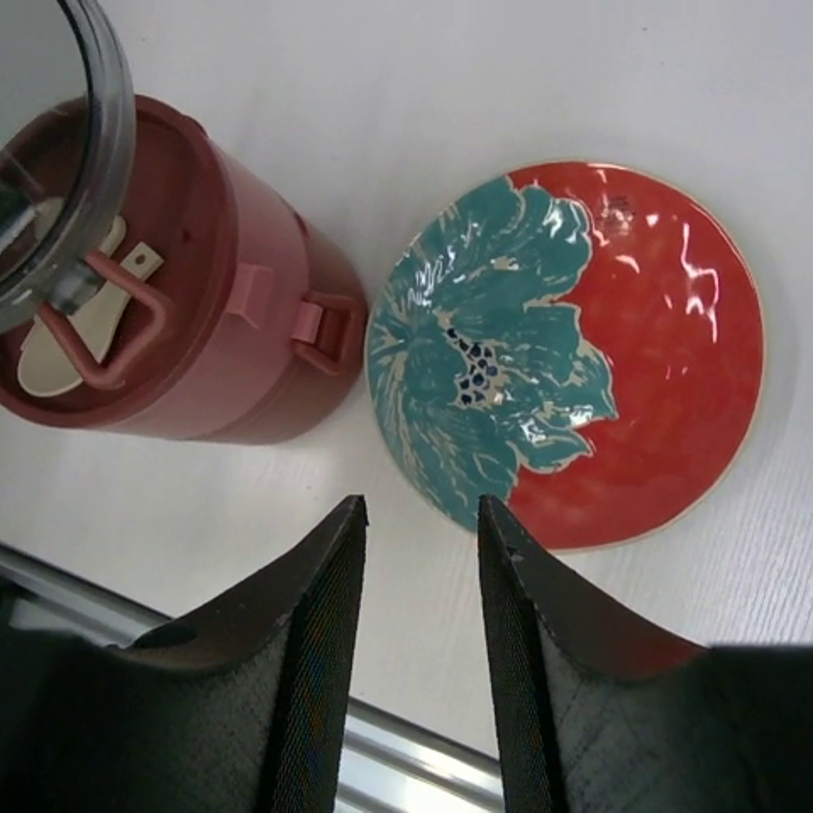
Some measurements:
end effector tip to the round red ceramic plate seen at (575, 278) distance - 25.7 centimetres
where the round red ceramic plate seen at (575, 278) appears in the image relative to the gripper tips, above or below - above
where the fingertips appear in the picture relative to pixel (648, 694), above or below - above
